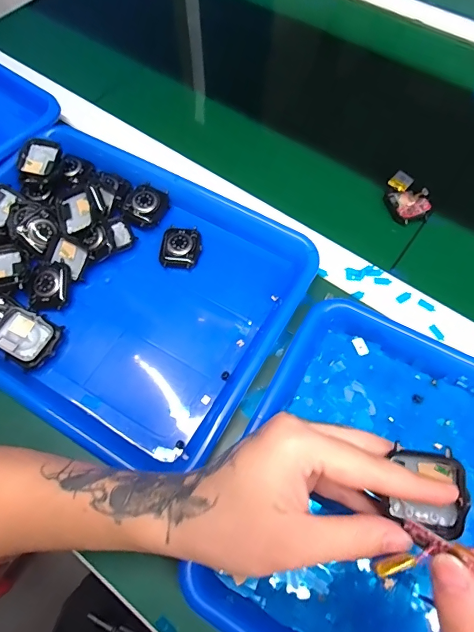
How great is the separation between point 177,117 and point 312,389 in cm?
81.9

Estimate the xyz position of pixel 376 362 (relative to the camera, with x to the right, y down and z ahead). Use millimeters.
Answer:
(118, 40, 336)

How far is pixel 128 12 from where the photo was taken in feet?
2.360

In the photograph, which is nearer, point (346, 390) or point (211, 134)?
point (346, 390)

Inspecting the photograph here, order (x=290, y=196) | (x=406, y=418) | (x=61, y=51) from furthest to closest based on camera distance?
(x=290, y=196) > (x=61, y=51) > (x=406, y=418)

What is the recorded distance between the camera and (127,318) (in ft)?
1.180

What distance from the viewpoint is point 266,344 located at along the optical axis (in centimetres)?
32.2

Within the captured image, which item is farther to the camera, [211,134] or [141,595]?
[211,134]

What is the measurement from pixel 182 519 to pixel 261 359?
5.60 inches

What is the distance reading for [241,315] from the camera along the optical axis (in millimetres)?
360

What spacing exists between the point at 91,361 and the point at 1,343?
2.94 inches

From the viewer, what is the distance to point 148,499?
0.701ft

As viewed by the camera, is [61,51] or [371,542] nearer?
[371,542]

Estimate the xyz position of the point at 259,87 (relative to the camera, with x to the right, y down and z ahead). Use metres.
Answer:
(0.055, -0.547, 0.951)

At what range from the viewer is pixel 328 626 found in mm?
262

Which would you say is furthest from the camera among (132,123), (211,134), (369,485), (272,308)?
(211,134)

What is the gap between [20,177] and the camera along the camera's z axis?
40.1cm

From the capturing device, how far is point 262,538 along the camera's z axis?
189mm

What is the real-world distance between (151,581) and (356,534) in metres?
0.163

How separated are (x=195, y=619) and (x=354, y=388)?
0.202 metres

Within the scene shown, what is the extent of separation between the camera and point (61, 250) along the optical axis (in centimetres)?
37.5

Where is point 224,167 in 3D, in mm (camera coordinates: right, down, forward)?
(-32, -397, 1058)

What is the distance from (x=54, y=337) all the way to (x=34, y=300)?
0.141ft
